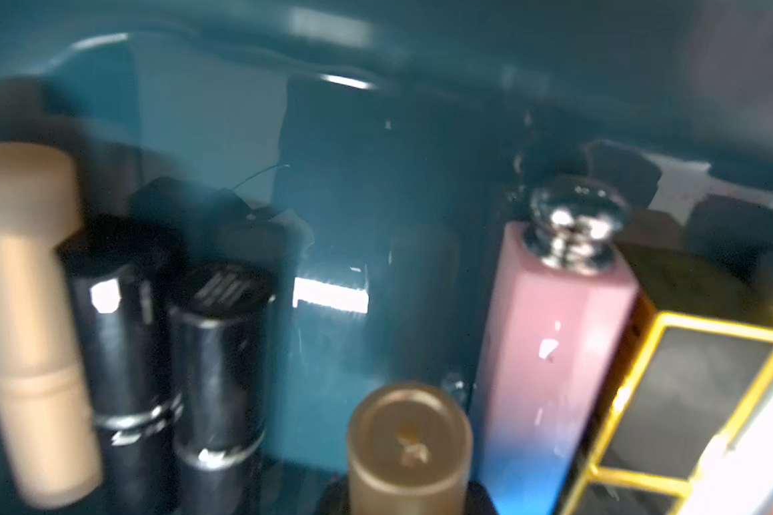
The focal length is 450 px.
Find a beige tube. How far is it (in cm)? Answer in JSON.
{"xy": [5, 185], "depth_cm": 8.1}
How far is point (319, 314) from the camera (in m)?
0.106
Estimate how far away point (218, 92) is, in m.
0.084
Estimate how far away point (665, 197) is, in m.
0.086
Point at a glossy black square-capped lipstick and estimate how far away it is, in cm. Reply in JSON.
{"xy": [120, 261], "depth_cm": 8.6}
